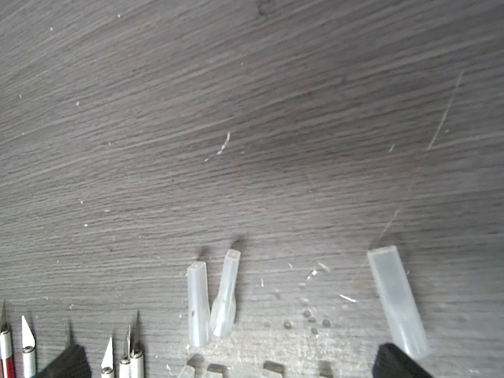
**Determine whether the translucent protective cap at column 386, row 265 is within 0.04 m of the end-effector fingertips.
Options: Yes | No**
No

